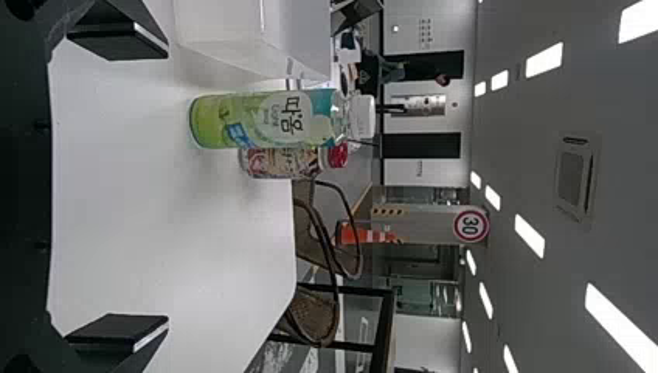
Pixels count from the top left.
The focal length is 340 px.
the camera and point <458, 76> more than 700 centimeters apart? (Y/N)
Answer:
Y.
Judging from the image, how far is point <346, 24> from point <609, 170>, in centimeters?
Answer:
295
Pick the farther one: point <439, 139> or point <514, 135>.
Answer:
point <439, 139>
